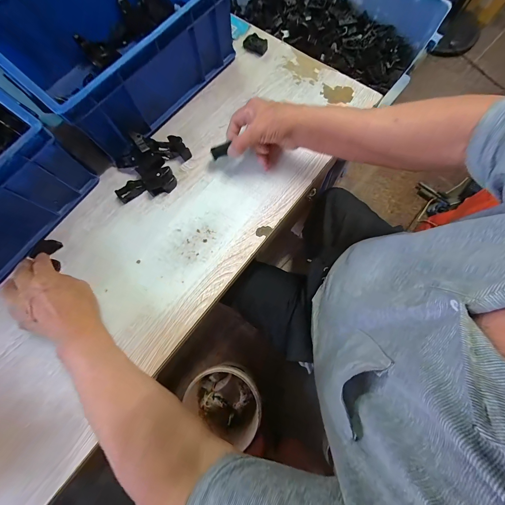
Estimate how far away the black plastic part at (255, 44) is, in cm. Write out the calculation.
Edges: (245, 38), (266, 51)
True size ≈ 4.9 cm
Size in pixels = √((266 − 245)² + (51 − 38)²) = 25 px
Focal length ≈ 240 px
Depth = focal length × true size / size in pixels = 240 × 4.9 / 25 = 47.0 cm
